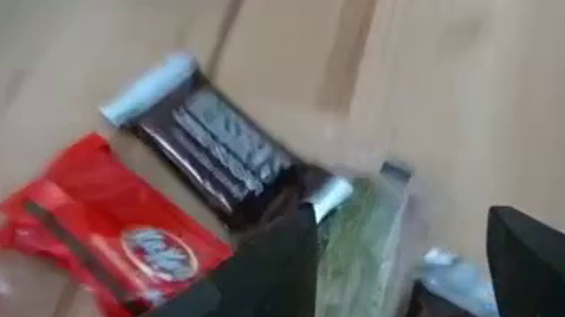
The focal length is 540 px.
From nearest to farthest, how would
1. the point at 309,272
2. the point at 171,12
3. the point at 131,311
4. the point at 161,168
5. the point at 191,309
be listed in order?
the point at 191,309, the point at 309,272, the point at 131,311, the point at 161,168, the point at 171,12

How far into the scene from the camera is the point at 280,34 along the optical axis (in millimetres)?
178

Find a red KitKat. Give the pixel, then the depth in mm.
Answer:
[116, 230], 140 mm

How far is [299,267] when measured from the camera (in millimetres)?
87

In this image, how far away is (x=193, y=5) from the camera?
0.183 meters

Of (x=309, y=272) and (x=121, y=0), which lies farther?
(x=121, y=0)

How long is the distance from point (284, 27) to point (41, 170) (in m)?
0.084

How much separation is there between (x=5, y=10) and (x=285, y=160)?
106 millimetres

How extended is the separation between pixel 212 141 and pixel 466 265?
78mm

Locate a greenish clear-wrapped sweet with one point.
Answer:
[354,267]

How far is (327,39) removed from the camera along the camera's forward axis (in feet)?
0.578

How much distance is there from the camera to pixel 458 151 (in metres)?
0.159

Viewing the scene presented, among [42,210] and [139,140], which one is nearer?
[42,210]

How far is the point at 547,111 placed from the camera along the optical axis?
0.535ft

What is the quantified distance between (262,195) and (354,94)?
4.5cm

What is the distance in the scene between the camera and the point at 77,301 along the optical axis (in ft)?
0.483

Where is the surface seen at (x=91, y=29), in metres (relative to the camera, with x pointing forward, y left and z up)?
(0.181, 0.060, 0.041)

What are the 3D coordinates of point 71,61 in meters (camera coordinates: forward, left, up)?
(0.176, 0.064, 0.030)

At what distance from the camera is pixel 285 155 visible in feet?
0.509
